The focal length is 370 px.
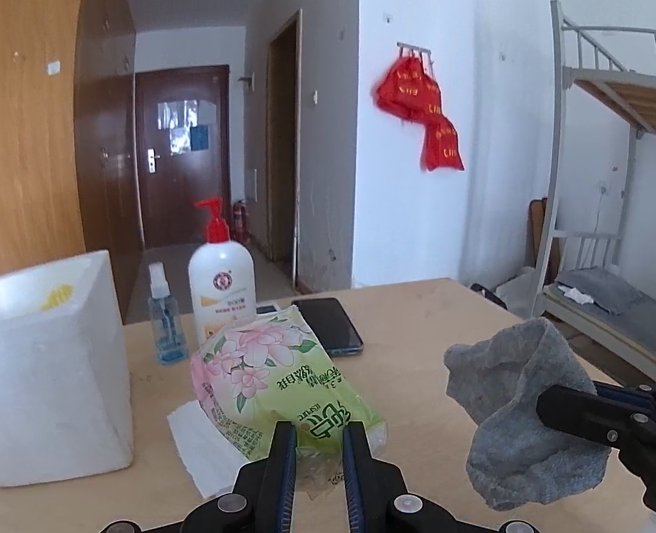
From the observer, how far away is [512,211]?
2.21 meters

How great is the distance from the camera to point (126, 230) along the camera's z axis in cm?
270.9

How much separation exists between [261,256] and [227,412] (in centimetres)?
336.9

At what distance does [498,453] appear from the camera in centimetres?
13.3

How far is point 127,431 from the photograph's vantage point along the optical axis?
11.02 inches

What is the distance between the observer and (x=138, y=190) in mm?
3659

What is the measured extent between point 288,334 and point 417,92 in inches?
67.71

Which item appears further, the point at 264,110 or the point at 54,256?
the point at 264,110

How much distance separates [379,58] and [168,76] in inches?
113.09

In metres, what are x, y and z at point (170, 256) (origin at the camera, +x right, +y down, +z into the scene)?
(-1.627, -0.153, 3.587)

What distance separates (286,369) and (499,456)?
102 mm

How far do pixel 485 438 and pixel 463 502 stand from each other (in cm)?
16.1

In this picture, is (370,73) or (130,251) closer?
(370,73)

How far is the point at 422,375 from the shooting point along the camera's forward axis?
1.390 feet

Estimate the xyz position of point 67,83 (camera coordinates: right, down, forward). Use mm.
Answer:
(-1094, -869, 1157)

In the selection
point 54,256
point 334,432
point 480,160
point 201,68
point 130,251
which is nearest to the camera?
point 334,432

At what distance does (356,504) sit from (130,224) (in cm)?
344.3

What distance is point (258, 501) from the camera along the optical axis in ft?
0.24

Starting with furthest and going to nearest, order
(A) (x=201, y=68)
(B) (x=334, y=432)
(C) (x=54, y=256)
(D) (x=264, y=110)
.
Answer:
1. (A) (x=201, y=68)
2. (D) (x=264, y=110)
3. (C) (x=54, y=256)
4. (B) (x=334, y=432)

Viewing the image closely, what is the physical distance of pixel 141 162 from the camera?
139.58 inches

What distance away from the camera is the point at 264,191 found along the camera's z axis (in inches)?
130.04

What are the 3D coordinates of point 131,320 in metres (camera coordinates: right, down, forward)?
(-1.297, 0.308, 2.158)
